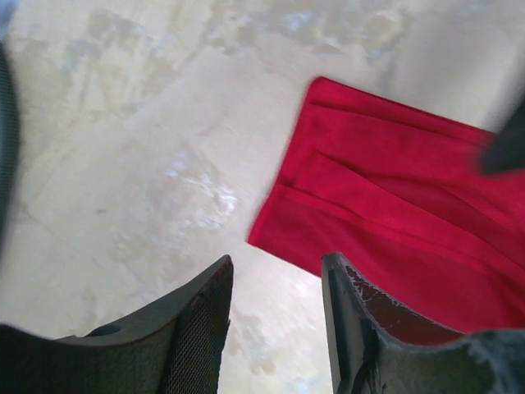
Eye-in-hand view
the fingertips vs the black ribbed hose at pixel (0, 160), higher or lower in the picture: lower
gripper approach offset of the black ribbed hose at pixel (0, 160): 18 cm
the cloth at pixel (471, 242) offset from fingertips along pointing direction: 8 cm
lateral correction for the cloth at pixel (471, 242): right
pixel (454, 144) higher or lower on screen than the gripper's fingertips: higher
